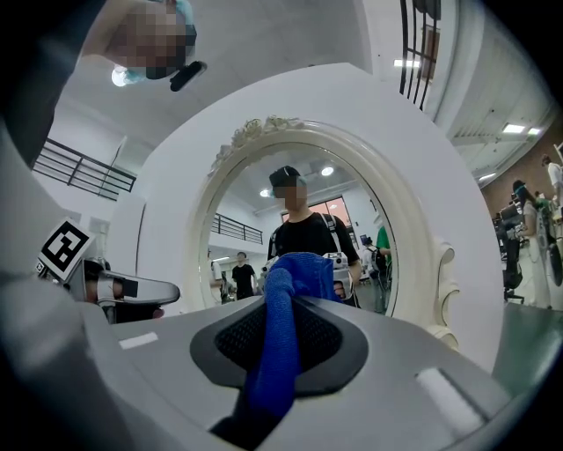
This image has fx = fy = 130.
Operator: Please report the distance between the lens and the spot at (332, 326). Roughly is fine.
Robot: 2 in
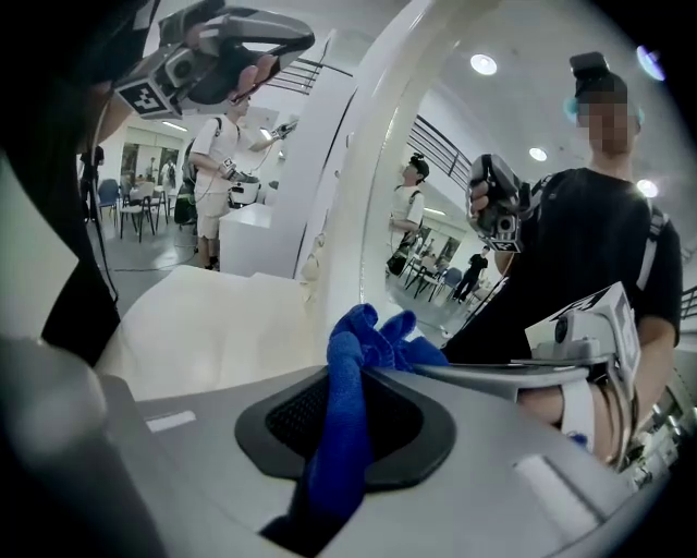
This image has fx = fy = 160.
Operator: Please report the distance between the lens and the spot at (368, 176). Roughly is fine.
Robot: 7 in
